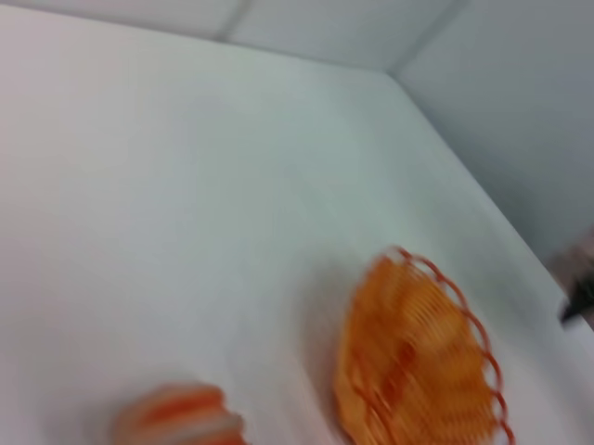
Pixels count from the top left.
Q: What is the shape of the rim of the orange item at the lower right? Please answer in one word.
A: Oval
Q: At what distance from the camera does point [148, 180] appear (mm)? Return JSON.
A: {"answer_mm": 383}
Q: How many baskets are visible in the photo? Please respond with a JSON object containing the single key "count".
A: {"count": 1}
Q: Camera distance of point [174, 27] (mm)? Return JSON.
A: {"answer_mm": 507}
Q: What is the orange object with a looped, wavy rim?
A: A basket
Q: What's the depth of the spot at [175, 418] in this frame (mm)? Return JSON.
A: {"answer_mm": 253}
